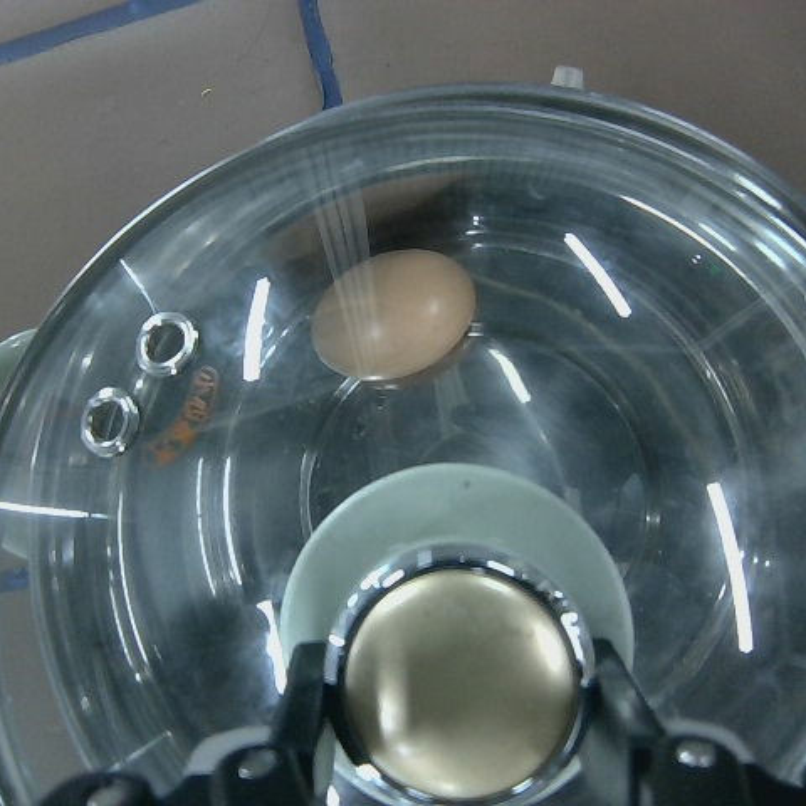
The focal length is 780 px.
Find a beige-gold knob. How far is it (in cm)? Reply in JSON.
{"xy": [460, 677], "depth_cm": 13.6}
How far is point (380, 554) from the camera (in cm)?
16.4
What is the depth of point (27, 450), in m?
0.21
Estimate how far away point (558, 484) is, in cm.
29.0
